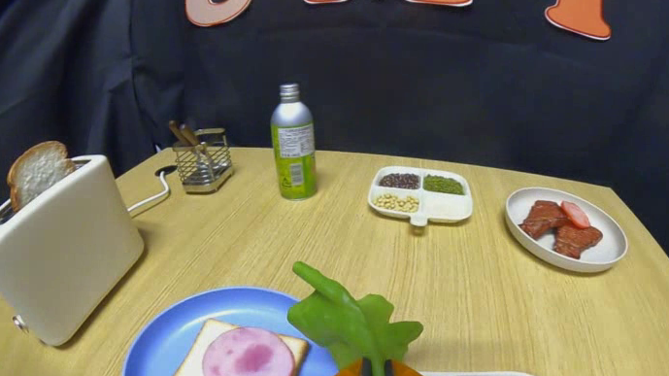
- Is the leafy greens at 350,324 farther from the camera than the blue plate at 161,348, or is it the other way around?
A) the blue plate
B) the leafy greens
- A
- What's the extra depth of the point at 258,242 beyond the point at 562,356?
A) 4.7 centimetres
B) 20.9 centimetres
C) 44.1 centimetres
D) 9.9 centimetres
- B
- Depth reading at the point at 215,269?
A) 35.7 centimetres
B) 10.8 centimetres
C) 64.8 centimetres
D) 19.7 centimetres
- A
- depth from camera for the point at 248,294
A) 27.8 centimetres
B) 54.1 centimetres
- A
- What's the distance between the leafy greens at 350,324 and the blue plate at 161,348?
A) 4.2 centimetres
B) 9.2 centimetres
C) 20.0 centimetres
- C
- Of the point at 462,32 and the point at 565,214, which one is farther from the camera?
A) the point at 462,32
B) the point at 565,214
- A
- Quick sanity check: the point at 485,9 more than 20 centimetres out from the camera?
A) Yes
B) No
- A
